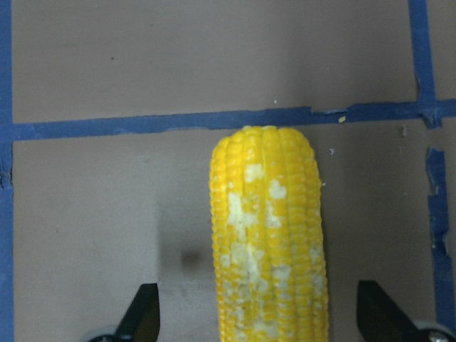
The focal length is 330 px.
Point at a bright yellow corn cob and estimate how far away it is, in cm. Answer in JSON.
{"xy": [265, 184], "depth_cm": 13.4}
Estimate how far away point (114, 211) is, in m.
0.186
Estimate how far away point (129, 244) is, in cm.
18.5
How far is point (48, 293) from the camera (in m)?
0.186
